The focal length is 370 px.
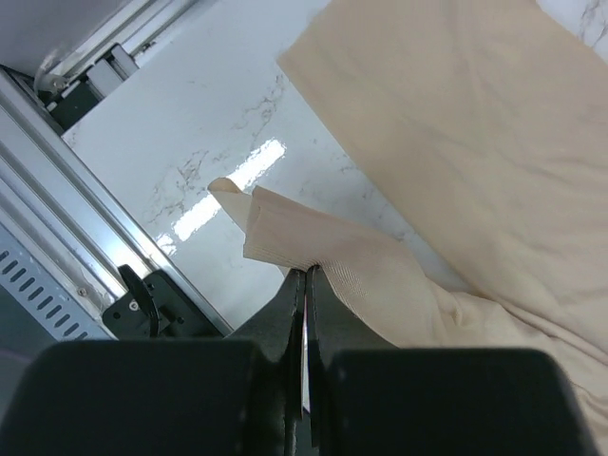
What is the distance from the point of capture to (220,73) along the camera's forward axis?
320mm

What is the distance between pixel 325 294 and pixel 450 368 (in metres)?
0.079

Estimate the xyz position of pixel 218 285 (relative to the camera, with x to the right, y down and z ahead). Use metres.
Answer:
(-0.084, 0.052, 0.343)

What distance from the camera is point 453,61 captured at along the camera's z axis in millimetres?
329

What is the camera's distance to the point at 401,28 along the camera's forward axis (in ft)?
1.058

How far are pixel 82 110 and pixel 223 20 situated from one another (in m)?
0.152

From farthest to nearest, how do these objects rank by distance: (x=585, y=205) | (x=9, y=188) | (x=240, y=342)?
1. (x=585, y=205)
2. (x=9, y=188)
3. (x=240, y=342)

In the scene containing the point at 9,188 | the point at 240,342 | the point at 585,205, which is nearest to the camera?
the point at 240,342

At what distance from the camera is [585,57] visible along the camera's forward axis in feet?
1.097

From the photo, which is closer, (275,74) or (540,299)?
(275,74)

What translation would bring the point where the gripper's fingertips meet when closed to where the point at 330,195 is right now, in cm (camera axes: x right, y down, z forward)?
(2.0, -4.9, 18.9)

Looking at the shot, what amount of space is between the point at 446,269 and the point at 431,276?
1.5 cm

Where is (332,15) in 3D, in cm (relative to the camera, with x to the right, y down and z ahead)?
(2.0, -18.4, 31.8)

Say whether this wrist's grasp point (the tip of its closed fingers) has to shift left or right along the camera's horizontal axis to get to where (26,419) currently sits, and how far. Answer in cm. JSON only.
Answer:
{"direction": "left", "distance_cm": 2.2}

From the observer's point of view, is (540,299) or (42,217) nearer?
(42,217)

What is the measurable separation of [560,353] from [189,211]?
382 millimetres

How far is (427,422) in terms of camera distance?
30 mm

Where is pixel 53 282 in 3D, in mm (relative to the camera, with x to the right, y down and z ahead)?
(-229, 48, 331)

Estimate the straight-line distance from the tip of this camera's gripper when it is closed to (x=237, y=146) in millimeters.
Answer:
210

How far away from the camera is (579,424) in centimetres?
3.0

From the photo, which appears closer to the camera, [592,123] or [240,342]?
[240,342]

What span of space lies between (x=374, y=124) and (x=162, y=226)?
0.689ft

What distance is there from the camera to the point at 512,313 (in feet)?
1.172

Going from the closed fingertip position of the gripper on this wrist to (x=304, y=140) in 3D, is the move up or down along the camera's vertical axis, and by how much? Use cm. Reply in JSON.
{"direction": "up", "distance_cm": 9.8}

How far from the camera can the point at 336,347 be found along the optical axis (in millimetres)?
74

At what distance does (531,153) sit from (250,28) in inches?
10.90

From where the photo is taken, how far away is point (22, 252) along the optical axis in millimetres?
326
